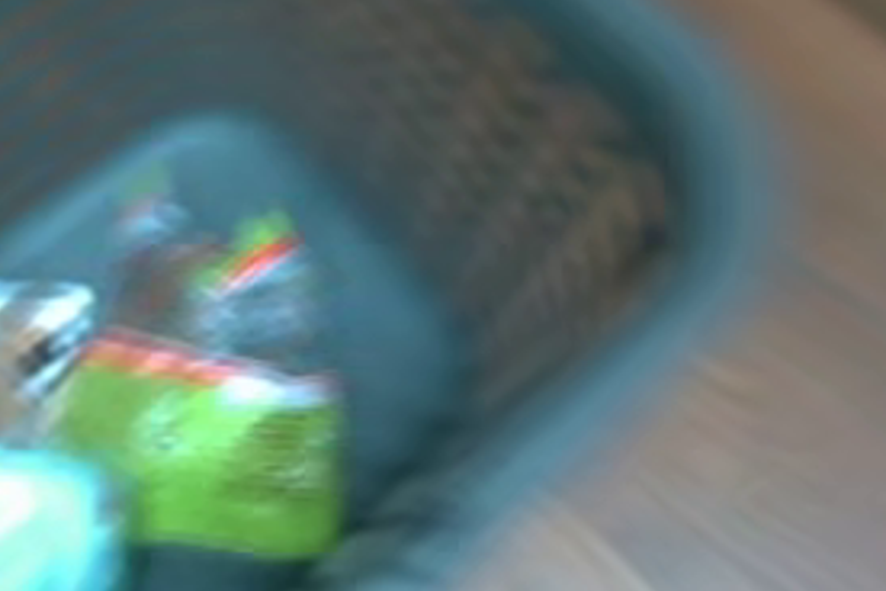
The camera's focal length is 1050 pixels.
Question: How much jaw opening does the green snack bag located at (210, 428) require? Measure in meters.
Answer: The green snack bag located at (210, 428): about 0.090 m.

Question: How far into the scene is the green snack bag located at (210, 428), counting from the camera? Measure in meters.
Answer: Estimated at 0.500 m.

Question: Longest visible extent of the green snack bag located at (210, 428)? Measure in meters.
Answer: Approximately 0.135 m.

